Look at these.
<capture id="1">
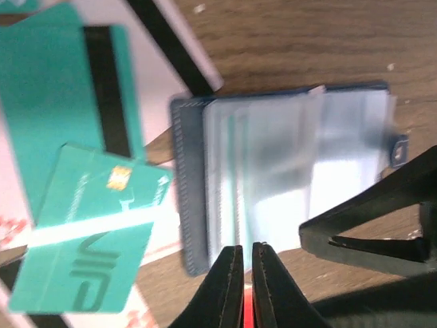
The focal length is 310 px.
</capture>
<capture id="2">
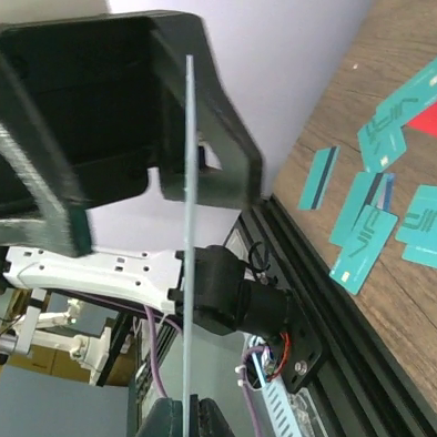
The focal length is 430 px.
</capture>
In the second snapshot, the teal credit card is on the right.
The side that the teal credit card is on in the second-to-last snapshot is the left.
